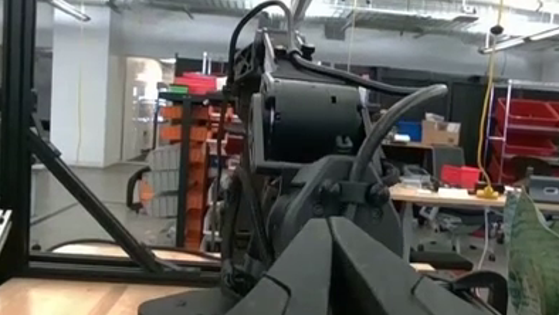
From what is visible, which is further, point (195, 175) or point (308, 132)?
point (195, 175)

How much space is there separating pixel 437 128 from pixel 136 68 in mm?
3140

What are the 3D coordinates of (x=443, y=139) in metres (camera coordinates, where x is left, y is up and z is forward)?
(-1.282, 0.139, 3.564)

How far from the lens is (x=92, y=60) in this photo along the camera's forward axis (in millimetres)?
4882

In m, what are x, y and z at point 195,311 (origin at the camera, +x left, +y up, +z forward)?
(0.049, -0.090, 0.267)

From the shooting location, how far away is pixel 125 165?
192.40 inches

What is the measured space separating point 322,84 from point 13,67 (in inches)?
22.55

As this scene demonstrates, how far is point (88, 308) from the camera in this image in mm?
612

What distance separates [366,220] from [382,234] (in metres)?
0.011

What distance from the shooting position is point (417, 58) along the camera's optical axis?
4627mm

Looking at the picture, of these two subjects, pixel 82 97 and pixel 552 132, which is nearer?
pixel 552 132

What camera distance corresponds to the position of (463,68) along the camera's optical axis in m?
4.612

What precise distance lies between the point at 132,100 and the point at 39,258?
438.8 centimetres

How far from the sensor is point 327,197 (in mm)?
222

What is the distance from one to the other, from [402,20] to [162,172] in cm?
308.4

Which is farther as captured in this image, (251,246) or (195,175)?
(195,175)

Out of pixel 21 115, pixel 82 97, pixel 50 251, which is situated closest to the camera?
pixel 21 115

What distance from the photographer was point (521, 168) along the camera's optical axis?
135.72 inches

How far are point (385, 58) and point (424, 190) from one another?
2.505 meters

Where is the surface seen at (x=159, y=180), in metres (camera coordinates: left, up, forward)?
(0.704, -0.137, 2.695)

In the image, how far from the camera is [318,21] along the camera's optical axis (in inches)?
182.32

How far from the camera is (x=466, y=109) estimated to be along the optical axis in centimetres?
375.5

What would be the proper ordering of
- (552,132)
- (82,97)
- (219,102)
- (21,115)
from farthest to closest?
(82,97), (552,132), (219,102), (21,115)
